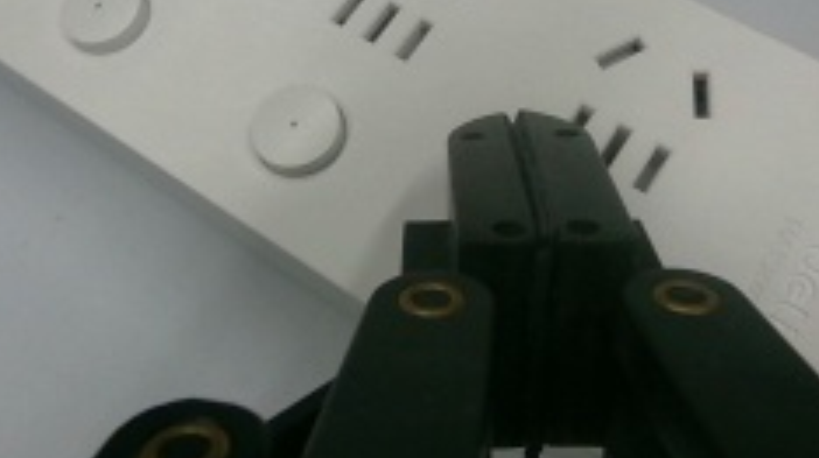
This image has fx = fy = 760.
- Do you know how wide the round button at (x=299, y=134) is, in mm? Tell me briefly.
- Roughly 15 mm.
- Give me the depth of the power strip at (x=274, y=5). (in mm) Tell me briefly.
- Depth: 125 mm.
